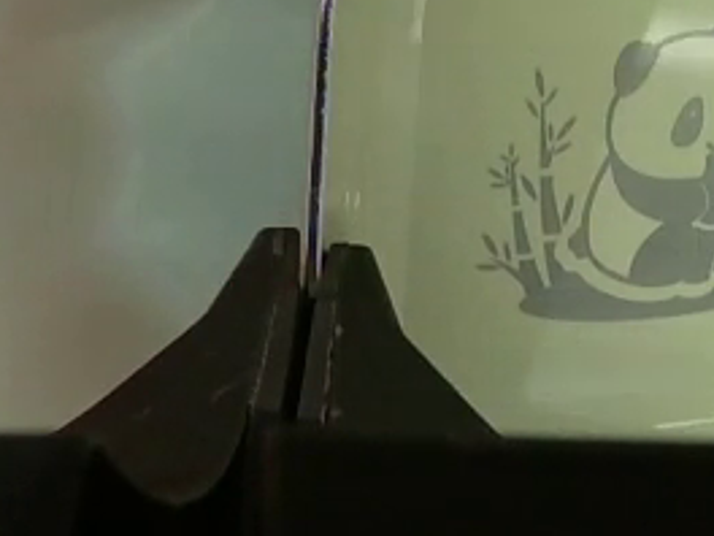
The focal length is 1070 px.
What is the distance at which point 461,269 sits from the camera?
16.5cm

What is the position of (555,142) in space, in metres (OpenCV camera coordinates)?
(0.030, -0.019, 0.162)

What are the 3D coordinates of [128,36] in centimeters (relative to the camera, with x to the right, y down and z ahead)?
(-5.0, -5.1, 22.9)

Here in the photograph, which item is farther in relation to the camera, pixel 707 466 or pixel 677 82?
pixel 677 82

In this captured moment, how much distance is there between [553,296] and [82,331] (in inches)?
4.32

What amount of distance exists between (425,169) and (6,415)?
0.370 ft

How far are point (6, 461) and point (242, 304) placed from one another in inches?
3.10

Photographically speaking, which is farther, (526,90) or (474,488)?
(526,90)

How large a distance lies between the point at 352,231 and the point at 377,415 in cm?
7.3

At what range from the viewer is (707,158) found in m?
0.17

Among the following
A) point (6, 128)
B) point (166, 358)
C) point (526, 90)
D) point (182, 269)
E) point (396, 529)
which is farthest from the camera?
point (182, 269)

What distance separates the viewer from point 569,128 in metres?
0.16

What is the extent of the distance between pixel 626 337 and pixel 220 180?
114mm

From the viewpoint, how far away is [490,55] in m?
0.16

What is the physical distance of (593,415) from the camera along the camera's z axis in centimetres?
17.9

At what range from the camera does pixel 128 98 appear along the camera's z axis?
23.3cm

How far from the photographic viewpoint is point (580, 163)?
0.16 metres

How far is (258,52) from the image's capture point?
252 mm

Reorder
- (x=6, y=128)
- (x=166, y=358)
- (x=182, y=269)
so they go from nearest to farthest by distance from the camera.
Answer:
(x=166, y=358)
(x=6, y=128)
(x=182, y=269)

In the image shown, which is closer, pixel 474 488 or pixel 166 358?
pixel 474 488

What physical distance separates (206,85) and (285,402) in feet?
0.56

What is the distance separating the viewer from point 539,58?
0.517ft

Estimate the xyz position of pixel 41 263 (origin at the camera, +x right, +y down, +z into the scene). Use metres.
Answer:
(-0.066, -0.001, 0.224)
